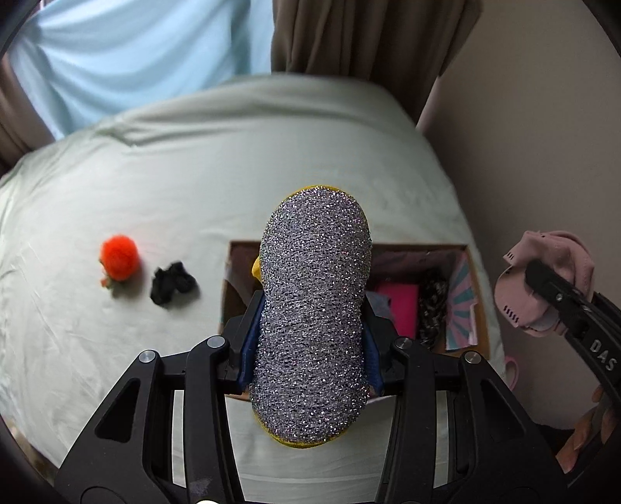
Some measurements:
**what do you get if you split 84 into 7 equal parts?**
each part is 12.

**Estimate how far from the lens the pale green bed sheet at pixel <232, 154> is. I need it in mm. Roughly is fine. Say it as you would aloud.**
four hundred sixty-nine millimetres

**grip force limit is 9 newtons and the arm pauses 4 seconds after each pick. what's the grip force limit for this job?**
the grip force limit is 9 newtons.

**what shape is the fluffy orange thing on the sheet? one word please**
round

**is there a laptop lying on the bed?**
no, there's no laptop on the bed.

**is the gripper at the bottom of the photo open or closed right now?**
closed on a sponge

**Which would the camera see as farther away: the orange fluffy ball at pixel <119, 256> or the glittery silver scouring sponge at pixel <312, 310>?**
the orange fluffy ball

